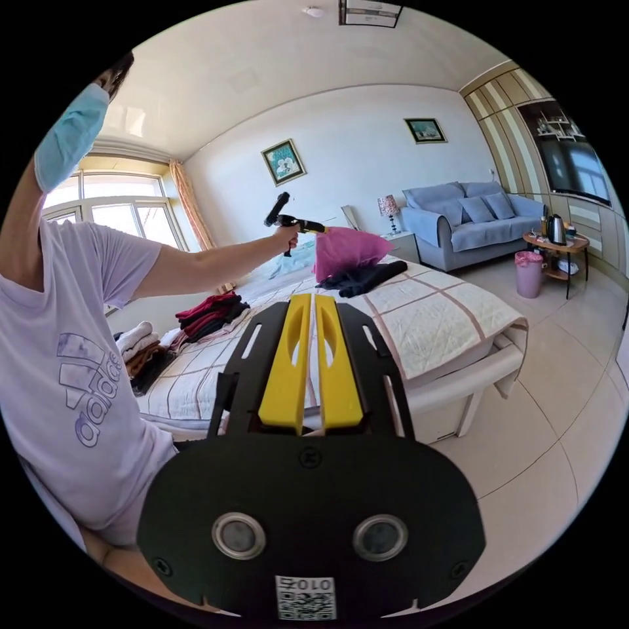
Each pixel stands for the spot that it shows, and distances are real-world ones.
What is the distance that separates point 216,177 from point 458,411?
3.61 meters

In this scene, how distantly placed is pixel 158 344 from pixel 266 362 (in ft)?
3.54

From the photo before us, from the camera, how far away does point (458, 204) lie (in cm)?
172.2

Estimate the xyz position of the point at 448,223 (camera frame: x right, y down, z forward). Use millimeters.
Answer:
(1288, -929, 1348)

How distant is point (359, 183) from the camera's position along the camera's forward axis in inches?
80.52

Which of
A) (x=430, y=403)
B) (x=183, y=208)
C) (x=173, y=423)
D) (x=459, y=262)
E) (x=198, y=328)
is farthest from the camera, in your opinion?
(x=183, y=208)

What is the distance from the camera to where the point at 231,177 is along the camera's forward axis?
2.08 metres

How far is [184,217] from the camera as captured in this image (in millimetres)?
2088

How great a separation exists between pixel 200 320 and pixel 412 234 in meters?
2.36

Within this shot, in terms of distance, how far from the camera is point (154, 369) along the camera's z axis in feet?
2.25

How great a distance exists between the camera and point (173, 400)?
0.51 metres

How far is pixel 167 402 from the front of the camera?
1.687 ft

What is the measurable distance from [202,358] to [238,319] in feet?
0.98

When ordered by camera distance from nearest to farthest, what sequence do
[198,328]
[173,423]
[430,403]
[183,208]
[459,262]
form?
[430,403]
[173,423]
[198,328]
[459,262]
[183,208]

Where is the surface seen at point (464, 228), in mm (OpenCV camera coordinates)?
(1622, -992, 1439)

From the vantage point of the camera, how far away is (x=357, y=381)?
0.07 m

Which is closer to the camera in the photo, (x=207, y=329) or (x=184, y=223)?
(x=207, y=329)

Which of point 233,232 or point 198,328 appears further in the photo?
point 233,232

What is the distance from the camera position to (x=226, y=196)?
2216mm

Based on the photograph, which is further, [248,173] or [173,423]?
[248,173]

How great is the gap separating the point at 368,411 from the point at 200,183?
11.628ft

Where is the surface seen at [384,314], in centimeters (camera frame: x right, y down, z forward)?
(17.6, -1.3, 44.8)

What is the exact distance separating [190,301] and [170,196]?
187.6 centimetres
